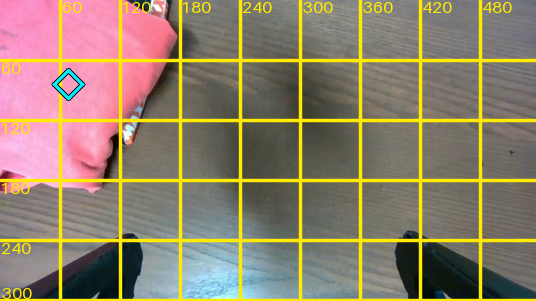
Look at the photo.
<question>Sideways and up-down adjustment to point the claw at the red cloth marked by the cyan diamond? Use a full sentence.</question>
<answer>Depth aside, aligning with the red cloth marked by the cyan diamond needs a move of 16.6 cm to the left and 2.4 cm up.</answer>
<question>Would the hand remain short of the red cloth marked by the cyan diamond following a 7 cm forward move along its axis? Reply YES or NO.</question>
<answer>YES.</answer>
